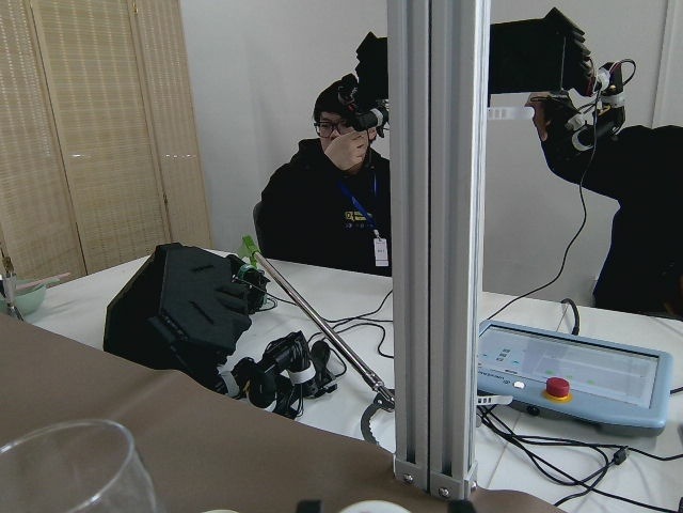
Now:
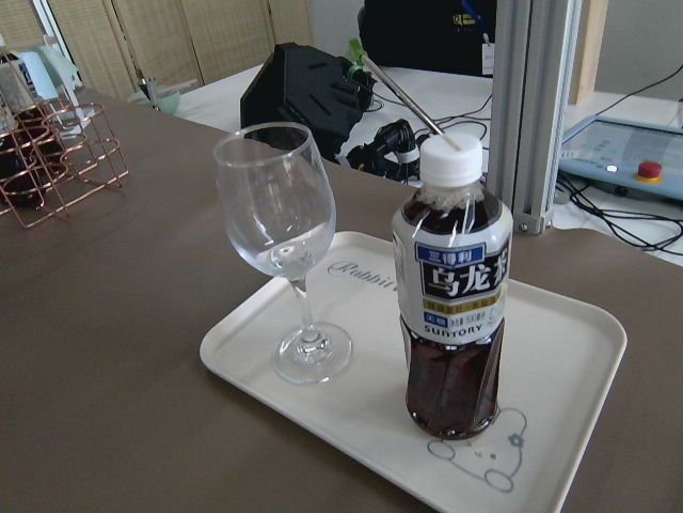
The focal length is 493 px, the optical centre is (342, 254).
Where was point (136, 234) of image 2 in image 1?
out of view
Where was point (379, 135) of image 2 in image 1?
[267, 352]
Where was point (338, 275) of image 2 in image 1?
out of view
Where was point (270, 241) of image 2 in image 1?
out of view
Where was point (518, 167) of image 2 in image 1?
[431, 418]
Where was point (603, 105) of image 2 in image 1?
[494, 307]
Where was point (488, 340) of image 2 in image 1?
out of view
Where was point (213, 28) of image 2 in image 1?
[103, 215]
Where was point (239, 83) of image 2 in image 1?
[120, 276]
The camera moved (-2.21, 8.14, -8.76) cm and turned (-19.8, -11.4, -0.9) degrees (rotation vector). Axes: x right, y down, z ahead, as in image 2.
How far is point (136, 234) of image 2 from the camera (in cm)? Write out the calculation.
Same point in image 1: out of view, so can't triangulate
Depth by eye ≈ 63.5 cm
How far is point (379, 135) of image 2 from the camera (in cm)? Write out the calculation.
Same point in image 1: (267, 352)
Lens distortion: small
Corrected for the turn = (267, 352) rotated by (19.8, 11.4, 0.9) degrees = (367, 179)
Disparity in y = 179 - 135 = 44 px
Pixels from centre = 179 - 254 = -75 px
Depth = (focal length * move down - pixels from centre * move ahead) / disparity = (493 * 8.14 - (-75) * (-8.76)) / 44 = (4013.02 - 657) / 44 = 3356.02 / 44 = 76.3 cm
